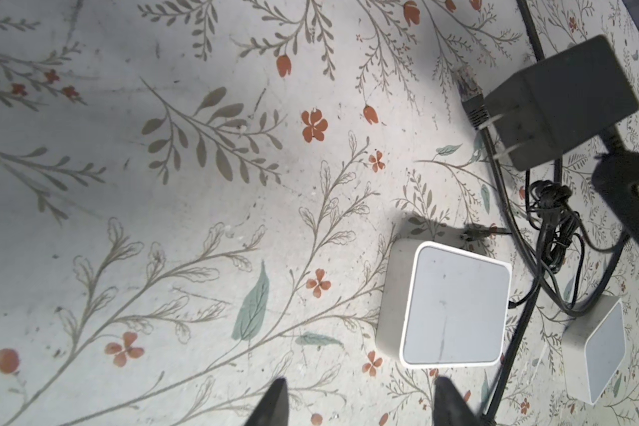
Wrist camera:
The sideways direction that takes the gripper away from the plug is left.
Best lateral move for the gripper to clear the white switch: left.
Considering only the image's vertical axis, the way the plug lies from the white switch is up.
